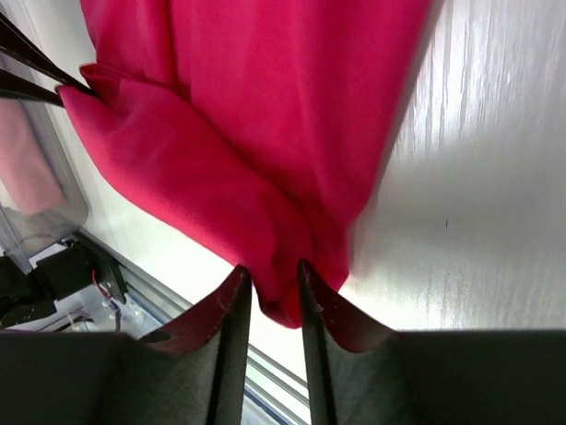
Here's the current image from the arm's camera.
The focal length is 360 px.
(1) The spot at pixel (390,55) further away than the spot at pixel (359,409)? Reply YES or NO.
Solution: YES
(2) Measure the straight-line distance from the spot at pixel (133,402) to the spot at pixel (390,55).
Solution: The distance is about 10.6 cm.
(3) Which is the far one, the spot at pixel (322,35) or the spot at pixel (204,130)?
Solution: The spot at pixel (204,130) is the more distant one.
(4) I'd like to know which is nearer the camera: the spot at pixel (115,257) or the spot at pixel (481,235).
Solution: The spot at pixel (481,235) is nearer.
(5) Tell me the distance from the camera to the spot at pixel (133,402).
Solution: Close to 3.6 cm.
